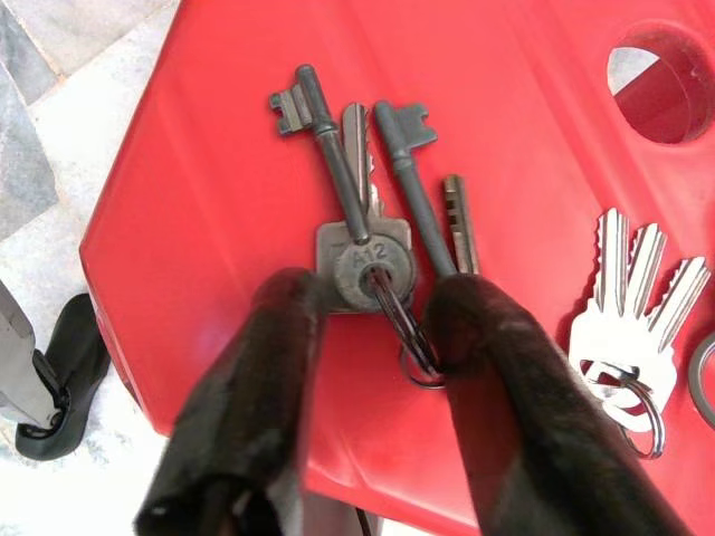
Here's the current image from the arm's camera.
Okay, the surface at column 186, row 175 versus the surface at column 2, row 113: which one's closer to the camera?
the surface at column 186, row 175
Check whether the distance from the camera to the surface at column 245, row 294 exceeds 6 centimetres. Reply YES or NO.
YES
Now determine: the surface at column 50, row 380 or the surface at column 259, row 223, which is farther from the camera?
the surface at column 50, row 380
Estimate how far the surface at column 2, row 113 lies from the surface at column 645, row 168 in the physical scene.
about 71.1 centimetres
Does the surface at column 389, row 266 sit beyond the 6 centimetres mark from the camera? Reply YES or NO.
YES
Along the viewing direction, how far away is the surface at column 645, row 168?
about 12.7 centimetres
